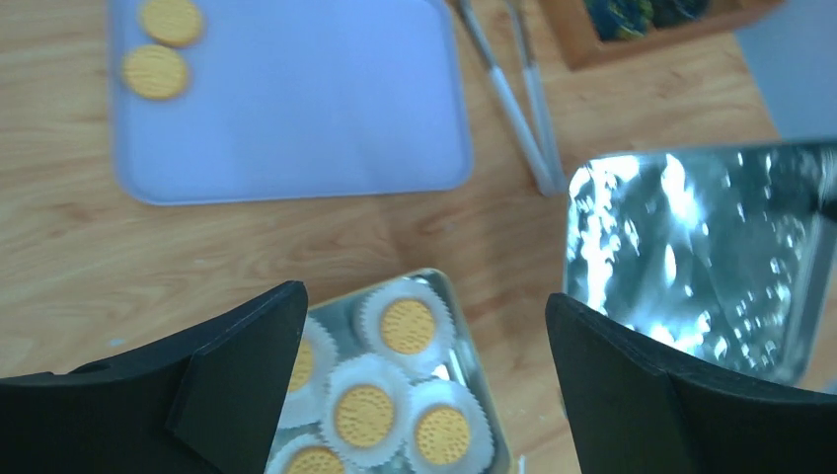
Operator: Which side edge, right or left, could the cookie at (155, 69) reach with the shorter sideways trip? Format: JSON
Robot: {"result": "left"}
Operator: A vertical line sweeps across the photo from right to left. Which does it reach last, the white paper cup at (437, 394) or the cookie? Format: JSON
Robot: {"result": "the cookie"}
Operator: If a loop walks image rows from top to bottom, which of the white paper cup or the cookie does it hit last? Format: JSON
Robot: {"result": "the white paper cup"}
